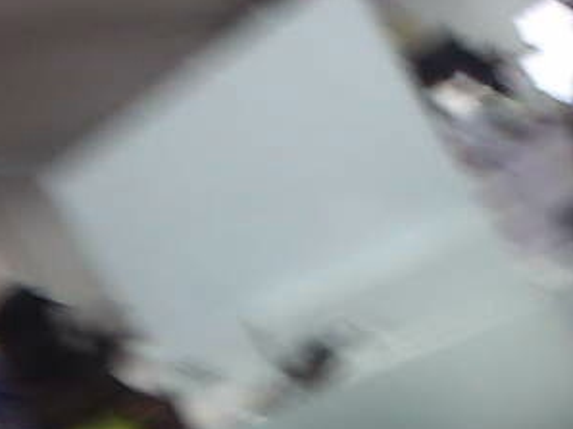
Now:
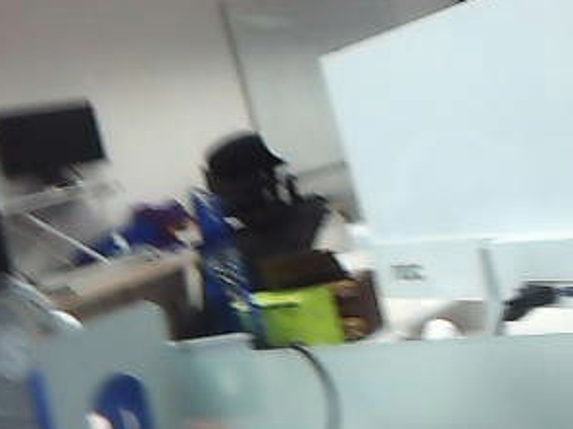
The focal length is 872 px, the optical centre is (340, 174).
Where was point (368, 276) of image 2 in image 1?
[163, 390]
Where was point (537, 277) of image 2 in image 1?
[310, 340]
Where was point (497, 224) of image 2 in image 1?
[265, 303]
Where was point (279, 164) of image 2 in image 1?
[54, 306]
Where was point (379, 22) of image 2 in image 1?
hidden
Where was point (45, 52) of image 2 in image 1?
out of view
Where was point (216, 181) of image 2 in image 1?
out of view
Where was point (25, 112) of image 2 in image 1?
out of view
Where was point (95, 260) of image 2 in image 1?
out of view
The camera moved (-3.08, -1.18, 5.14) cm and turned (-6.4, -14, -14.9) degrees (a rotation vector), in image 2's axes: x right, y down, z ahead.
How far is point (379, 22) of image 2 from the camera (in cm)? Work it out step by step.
Same point in image 1: hidden, so can't triangulate
Depth ~ 591.9 cm
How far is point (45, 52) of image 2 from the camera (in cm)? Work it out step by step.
Same point in image 1: out of view, so can't triangulate
Depth ~ 437.6 cm
